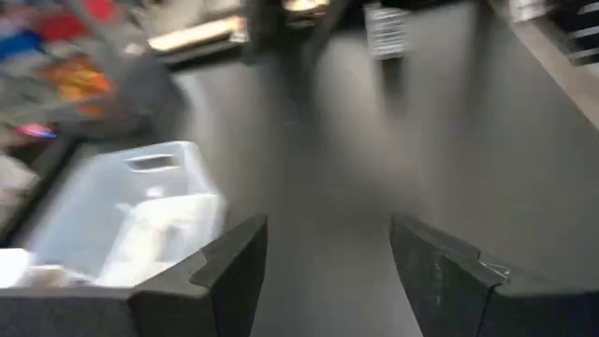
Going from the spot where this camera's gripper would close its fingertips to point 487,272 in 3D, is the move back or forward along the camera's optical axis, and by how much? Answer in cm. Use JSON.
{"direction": "back", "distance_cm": 4.6}

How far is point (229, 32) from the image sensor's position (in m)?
0.629

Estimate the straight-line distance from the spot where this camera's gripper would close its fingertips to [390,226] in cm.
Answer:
19.2

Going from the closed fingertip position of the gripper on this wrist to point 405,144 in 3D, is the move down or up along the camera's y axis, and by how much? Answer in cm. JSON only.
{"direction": "up", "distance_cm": 4.9}

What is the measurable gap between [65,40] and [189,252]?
3340 millimetres

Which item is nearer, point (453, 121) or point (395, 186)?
point (395, 186)

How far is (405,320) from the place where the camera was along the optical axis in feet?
0.757

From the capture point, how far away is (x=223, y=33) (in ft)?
2.063

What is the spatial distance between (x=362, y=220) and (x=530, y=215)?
141 mm

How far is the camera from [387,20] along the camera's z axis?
404 millimetres

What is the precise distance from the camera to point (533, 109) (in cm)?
32.4

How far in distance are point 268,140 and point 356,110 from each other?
0.123 meters

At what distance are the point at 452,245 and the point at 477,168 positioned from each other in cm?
25.9

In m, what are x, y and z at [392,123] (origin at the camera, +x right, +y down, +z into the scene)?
(0.110, -0.058, 0.368)

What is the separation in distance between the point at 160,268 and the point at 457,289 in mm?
320

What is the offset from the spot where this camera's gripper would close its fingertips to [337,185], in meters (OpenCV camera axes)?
(0.028, -0.003, 0.220)

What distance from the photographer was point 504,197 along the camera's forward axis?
272 mm

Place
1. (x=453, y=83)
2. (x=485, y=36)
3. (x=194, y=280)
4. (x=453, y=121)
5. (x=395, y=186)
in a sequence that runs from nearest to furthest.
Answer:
1. (x=194, y=280)
2. (x=395, y=186)
3. (x=453, y=121)
4. (x=453, y=83)
5. (x=485, y=36)

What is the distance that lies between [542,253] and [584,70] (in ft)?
0.800

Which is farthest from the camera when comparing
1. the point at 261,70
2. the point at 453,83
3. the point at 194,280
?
the point at 261,70

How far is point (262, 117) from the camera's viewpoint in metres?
0.441

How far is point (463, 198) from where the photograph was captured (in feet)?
0.924

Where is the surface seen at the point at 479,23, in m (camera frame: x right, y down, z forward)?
(0.266, -0.220, 0.449)

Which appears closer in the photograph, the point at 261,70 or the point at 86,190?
the point at 86,190

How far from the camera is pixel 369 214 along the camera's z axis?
297mm

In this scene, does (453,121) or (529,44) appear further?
(529,44)

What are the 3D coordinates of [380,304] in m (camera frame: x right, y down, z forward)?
(0.063, 0.107, 0.242)
